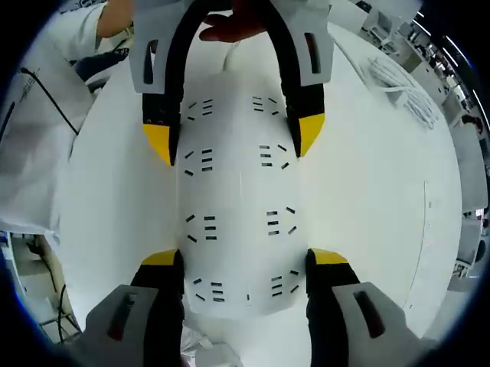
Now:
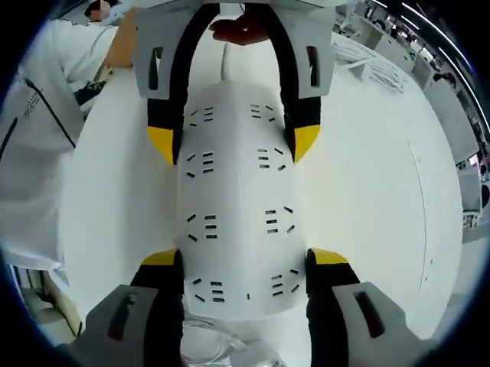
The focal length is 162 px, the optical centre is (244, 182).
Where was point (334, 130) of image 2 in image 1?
[356, 158]
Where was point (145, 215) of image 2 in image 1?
[142, 206]
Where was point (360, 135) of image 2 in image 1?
[381, 169]
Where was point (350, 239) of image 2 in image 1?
hidden
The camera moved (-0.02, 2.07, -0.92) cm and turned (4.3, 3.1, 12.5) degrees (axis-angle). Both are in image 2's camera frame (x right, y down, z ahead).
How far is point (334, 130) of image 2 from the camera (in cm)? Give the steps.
Match in image 1: (356, 158)
Lens distortion: too large to triangulate
Estimated depth ≈ 15.9 cm
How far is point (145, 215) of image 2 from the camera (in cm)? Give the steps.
Match in image 1: (142, 206)
Lens distortion: too large to triangulate
Estimated depth ≈ 12.6 cm
